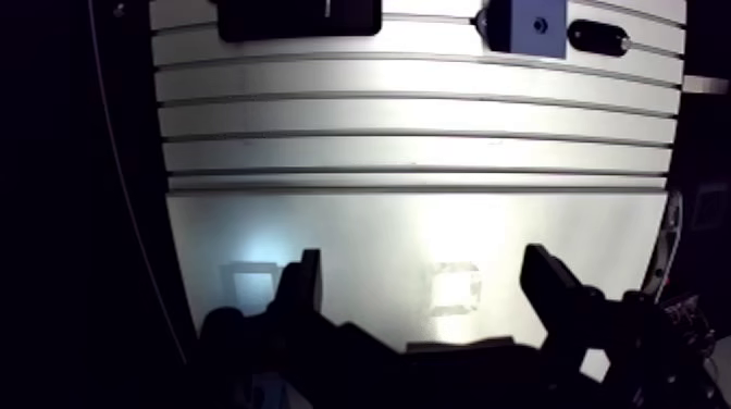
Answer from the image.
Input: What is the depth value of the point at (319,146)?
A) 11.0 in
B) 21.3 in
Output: B
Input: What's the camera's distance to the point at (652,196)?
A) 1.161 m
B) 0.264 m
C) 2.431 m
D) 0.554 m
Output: D
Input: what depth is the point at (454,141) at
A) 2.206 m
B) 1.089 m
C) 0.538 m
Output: C
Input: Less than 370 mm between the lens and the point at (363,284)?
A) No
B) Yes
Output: A
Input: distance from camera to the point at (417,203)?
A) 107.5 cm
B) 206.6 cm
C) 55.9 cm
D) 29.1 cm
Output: C
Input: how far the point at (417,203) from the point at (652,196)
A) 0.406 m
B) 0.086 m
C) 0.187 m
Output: A
